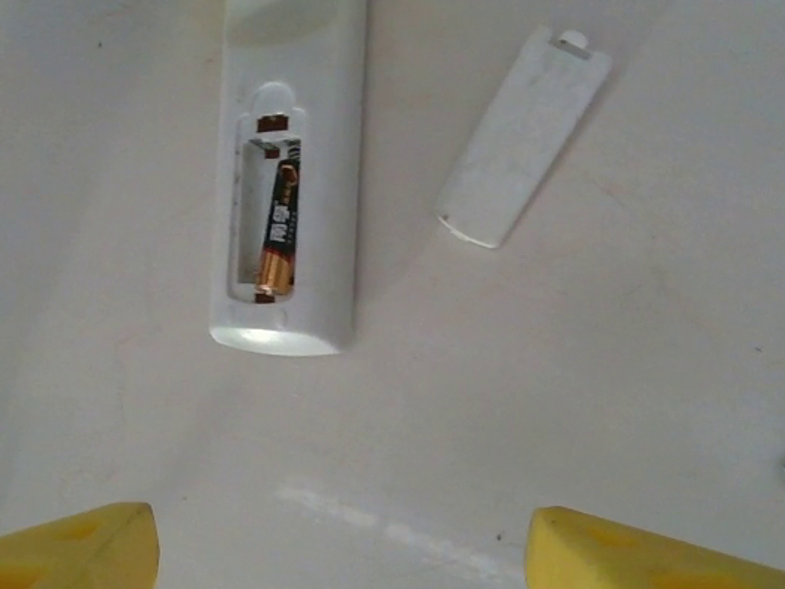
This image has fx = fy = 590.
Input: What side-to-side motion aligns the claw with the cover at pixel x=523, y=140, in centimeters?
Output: right 5 cm
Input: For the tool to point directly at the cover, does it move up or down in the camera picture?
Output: up
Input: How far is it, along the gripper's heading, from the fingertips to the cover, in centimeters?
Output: 10 cm
